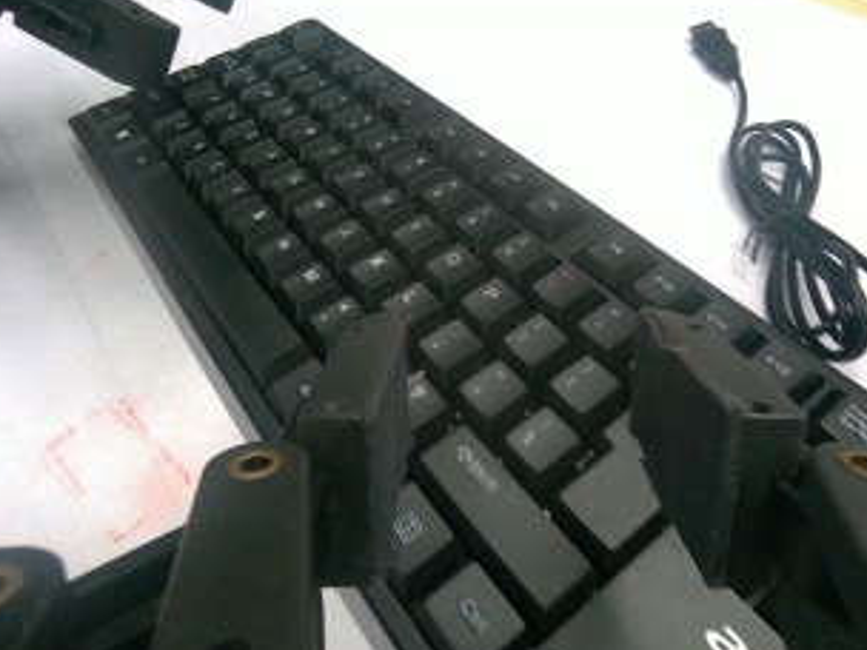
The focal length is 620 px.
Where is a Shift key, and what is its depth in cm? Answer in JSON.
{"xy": [529, 557], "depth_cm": 13.4}
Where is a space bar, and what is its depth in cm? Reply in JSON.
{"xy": [263, 340], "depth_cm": 17.9}
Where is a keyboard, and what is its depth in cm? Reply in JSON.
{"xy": [326, 203], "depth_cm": 21.4}
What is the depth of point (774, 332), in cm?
16.8
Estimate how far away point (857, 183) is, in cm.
24.3
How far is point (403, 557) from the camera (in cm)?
13.7
